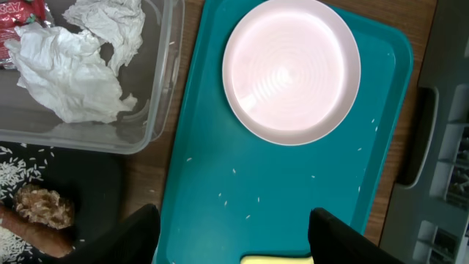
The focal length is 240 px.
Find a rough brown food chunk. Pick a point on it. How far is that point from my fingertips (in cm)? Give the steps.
Where the fingertips would meet: pixel (232, 217), depth ≈ 9.5 cm
Rough brown food chunk: pixel (44, 207), depth ≈ 27.3 cm
Forward = object depth - fingertip depth = 27.3 - 9.5 = 17.8 cm
Right of the fingertips ≈ -22.0 cm
Down from the fingertips ≈ 5.3 cm
Distance = √(forward² + right² + down²) = √(17.8² + (-22.0)² + 5.3²) = 28.8 cm
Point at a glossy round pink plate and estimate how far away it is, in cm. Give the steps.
Position in the image: (291, 70)
Opposite edges: (223, 72), (360, 72)
Size in the image = 360 - 223 = 137 px
Physical size ≈ 18.7 cm
Distance = focal length × physical size / size in the image = 240 × 18.7 / 137 = 32.8 cm
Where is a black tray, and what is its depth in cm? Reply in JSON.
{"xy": [89, 184], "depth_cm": 29.4}
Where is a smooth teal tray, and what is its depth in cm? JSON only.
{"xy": [293, 191], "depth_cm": 34.6}
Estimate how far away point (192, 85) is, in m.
0.296
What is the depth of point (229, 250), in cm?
34.1
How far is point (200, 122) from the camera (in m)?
0.311
